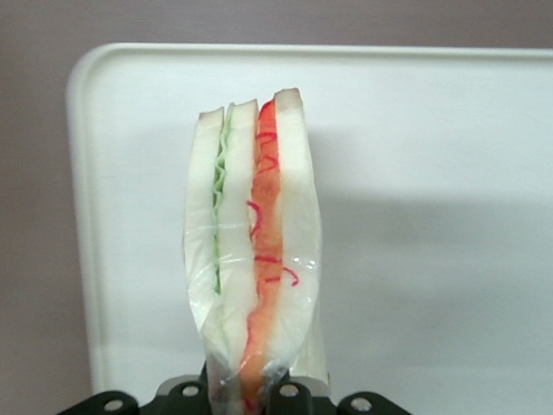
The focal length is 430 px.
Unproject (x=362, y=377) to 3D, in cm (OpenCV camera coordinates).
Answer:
(6.0, 11.8, 29.4)

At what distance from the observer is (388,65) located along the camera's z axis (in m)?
0.254

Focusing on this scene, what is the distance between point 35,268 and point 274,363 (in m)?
0.245

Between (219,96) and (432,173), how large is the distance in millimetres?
139

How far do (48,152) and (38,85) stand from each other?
0.042 m

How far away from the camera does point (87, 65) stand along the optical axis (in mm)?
269

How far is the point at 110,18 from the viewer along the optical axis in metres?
0.265

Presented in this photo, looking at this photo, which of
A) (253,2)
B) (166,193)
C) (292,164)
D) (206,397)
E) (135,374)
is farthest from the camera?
(135,374)

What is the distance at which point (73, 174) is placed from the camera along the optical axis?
0.936ft

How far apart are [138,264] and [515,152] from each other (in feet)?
0.820

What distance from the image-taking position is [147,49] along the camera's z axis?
0.263 metres

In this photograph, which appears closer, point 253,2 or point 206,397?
point 206,397

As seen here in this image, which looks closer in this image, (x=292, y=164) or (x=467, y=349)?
(x=292, y=164)

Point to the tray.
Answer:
[483,225]

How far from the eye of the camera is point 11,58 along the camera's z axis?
0.900 ft

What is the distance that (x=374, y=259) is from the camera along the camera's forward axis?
27.7 cm

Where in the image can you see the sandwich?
(254, 259)

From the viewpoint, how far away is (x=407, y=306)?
28.2cm

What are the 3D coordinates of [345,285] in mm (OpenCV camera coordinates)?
(45, 51, 282)
